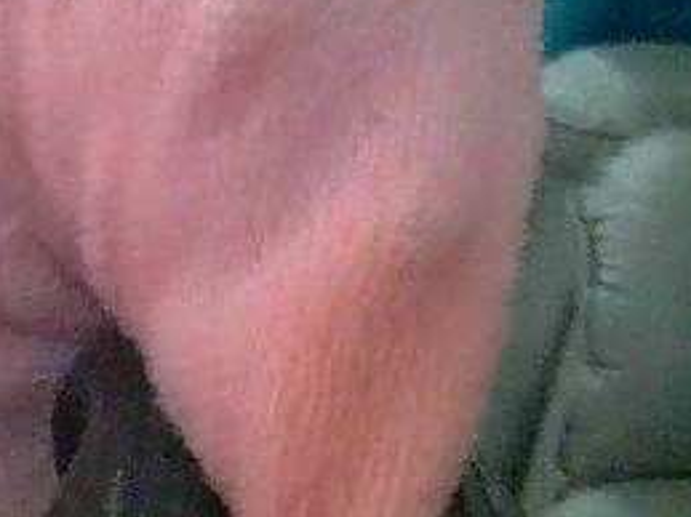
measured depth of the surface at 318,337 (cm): 6
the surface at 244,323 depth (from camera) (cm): 7
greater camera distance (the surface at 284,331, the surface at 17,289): surface at 17,289
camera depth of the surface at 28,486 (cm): 10
